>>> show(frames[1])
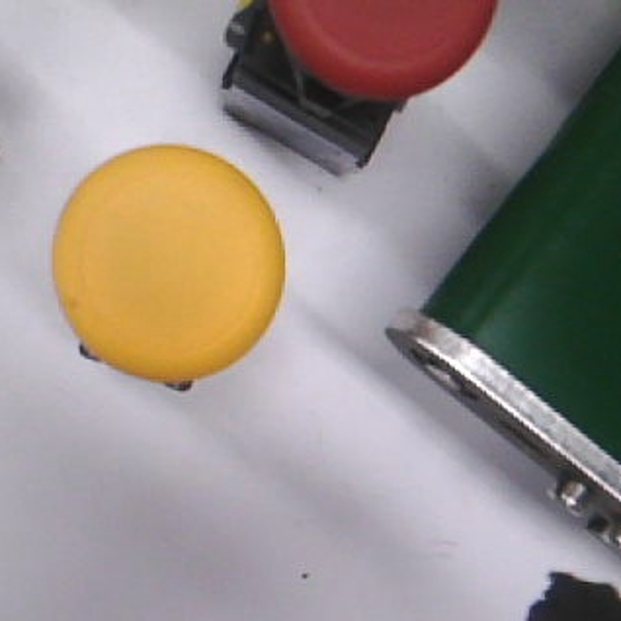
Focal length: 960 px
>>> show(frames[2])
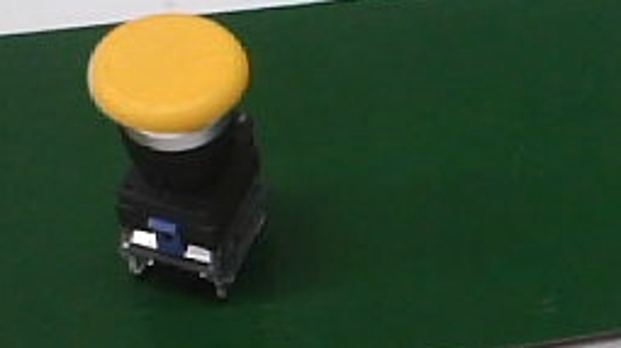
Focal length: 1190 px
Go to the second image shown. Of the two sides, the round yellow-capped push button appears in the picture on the left.
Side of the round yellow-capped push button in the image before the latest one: left.
